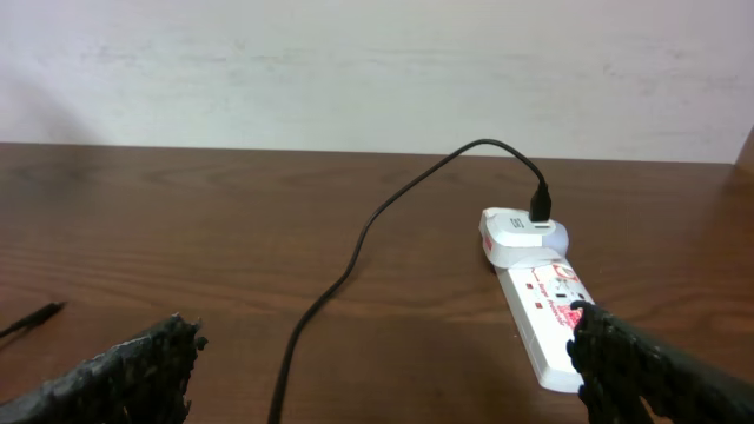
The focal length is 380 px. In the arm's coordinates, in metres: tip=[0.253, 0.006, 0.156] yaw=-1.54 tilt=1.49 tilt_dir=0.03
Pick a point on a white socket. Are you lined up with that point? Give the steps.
White socket: at (544, 318)
Spot straight below the gripper: below the picture
Offset right in the picture ≈ 0.131 m
Offset up in the picture ≈ 0.151 m
Picture right, in the arm's axes = (cos(yaw), sin(yaw)) = (cos(-1.54), sin(-1.54)) = (0.031, -1.000)
Picture up, in the arm's axes = (-sin(yaw), cos(yaw)) = (1.000, 0.031)
Move = offset right × picture right + offset up × picture up = 0.131 × (0.031, -1.000) + 0.151 × (1.000, 0.031) = (0.155, -0.126) m
Target = tip + move = (0.253, 0.006) + (0.155, -0.126) = (0.408, -0.120) m
Distance to move = √(0.155² + (-0.126)²) = 0.200 m
Lined up (within 0.02 m)? 0.200 ≥ 0.02, so no
